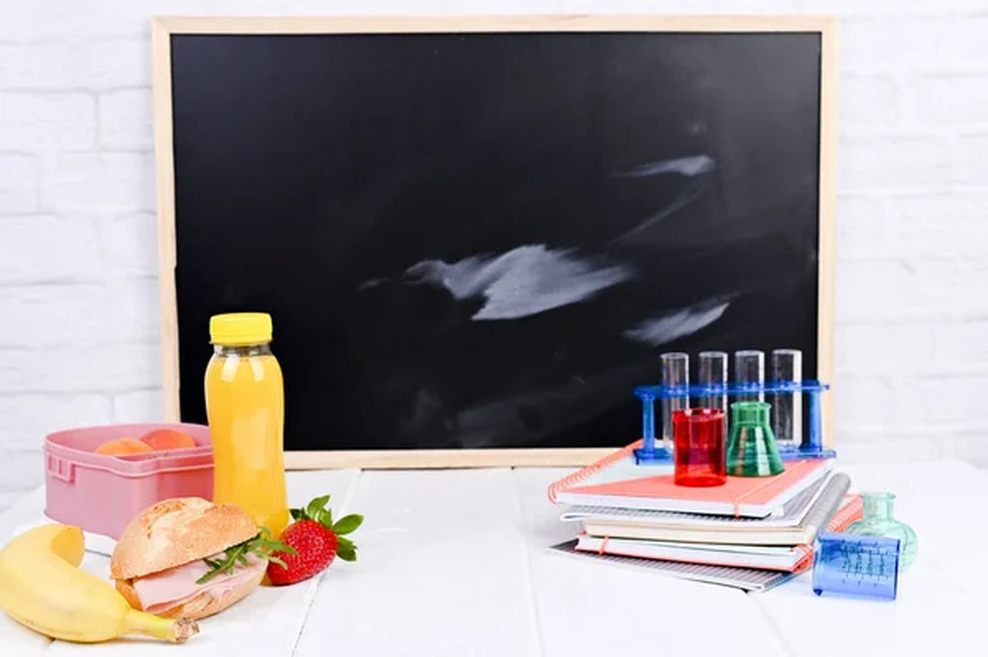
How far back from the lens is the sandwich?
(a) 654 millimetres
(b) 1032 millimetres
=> (b) 1032 millimetres
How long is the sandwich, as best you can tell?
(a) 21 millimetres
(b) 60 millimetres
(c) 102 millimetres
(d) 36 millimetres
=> (c) 102 millimetres
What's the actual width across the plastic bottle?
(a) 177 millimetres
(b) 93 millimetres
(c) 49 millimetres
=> (c) 49 millimetres
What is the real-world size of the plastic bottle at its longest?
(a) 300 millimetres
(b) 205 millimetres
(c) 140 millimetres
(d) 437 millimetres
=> (c) 140 millimetres
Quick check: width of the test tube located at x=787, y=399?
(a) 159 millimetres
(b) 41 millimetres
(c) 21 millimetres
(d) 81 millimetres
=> (c) 21 millimetres
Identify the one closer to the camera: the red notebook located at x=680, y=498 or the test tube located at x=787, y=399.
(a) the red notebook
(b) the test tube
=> (a) the red notebook
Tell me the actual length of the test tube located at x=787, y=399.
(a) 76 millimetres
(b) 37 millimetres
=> (a) 76 millimetres
